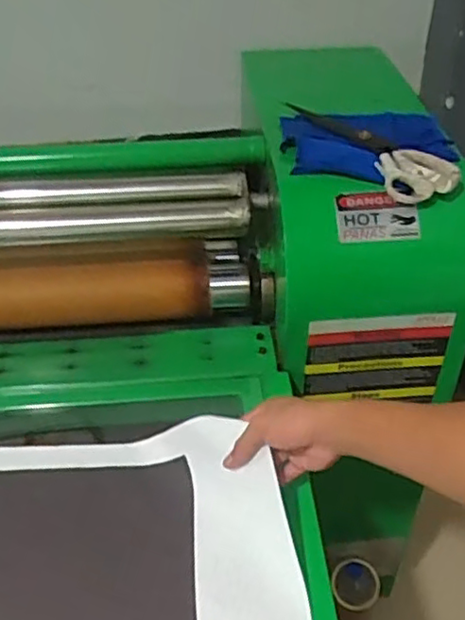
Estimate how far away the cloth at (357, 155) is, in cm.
93.9
